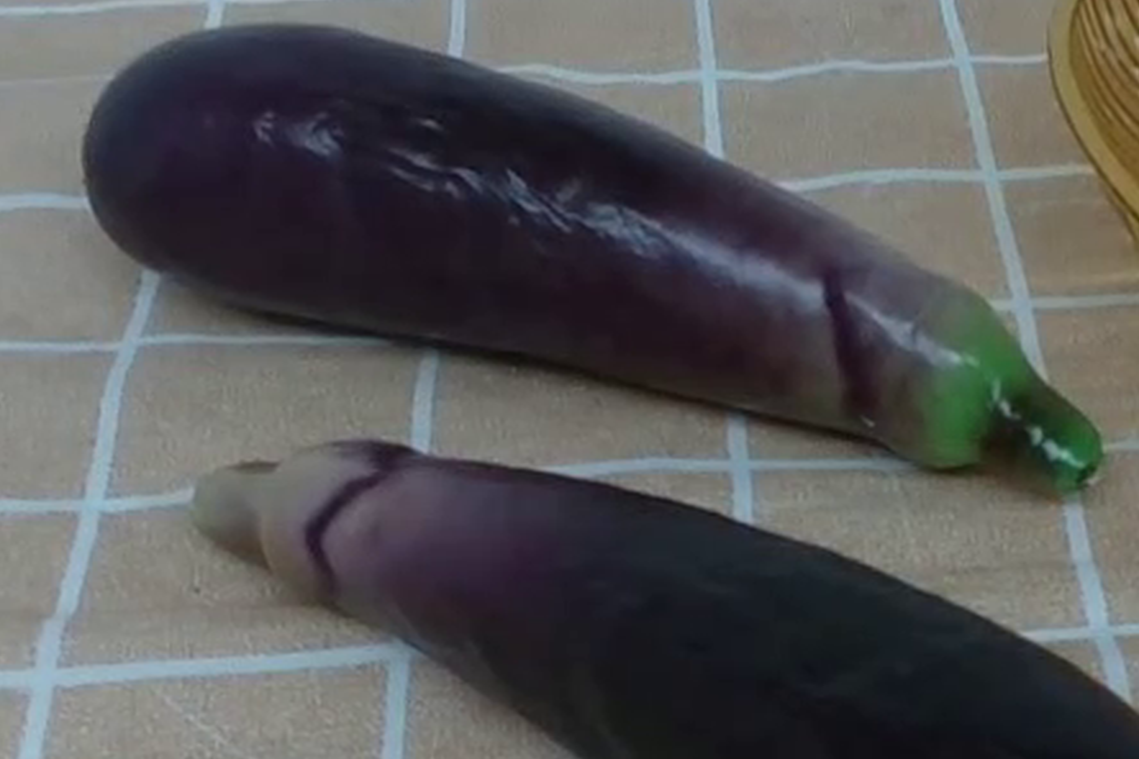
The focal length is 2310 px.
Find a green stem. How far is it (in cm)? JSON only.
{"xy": [1006, 408], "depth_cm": 33.2}
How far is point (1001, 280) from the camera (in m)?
0.382
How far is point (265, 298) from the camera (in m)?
0.366
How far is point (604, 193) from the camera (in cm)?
34.1
